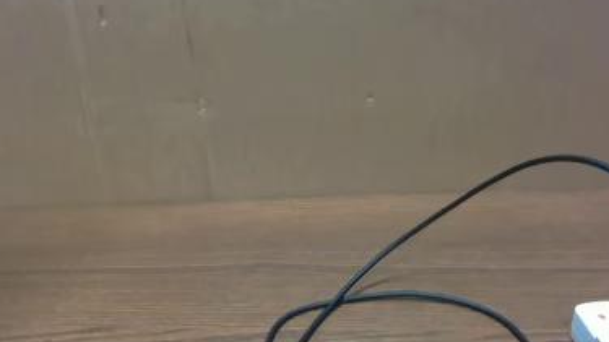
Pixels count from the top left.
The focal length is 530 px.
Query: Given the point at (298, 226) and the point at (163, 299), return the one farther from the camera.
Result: the point at (298, 226)
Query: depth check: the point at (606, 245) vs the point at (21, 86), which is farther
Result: the point at (21, 86)
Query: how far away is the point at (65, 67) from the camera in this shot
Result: approximately 0.613 m
